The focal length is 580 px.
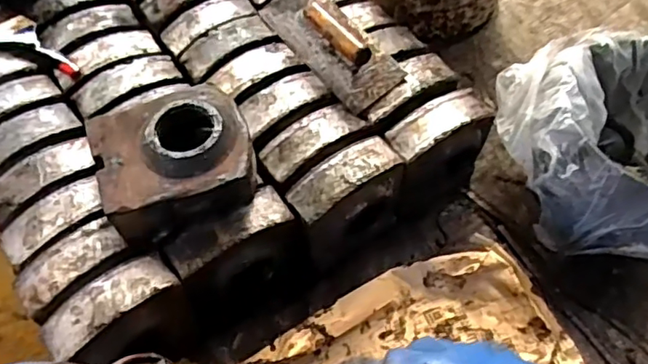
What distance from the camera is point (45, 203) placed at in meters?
0.739

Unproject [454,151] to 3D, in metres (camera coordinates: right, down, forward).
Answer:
(0.185, -0.043, 0.812)

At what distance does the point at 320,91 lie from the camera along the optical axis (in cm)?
83.0

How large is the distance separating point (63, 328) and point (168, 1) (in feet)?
1.763

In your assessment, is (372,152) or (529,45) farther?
(529,45)

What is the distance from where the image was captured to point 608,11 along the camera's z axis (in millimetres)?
1149

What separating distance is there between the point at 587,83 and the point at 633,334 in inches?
14.39

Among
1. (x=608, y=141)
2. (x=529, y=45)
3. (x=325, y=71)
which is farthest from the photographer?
(x=529, y=45)

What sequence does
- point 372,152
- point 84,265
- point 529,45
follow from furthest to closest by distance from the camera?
1. point 529,45
2. point 372,152
3. point 84,265

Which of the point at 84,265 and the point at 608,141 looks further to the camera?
the point at 608,141

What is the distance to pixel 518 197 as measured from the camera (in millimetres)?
938

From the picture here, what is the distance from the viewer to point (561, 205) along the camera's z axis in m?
0.854

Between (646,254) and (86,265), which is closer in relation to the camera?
(86,265)

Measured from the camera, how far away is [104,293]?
66.7 centimetres

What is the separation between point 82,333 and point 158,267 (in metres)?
0.108

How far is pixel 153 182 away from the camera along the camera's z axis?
67.6 cm

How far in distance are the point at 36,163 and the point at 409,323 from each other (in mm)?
554

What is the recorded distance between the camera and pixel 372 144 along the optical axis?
78.4 centimetres

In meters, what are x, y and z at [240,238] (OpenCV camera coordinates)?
(-0.103, 0.070, 0.711)

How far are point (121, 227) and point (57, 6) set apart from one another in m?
0.445

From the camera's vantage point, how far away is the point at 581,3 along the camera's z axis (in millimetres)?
1173

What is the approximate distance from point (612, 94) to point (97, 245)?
0.807 meters

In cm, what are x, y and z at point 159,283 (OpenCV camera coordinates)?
(-19.3, 11.9, 67.7)
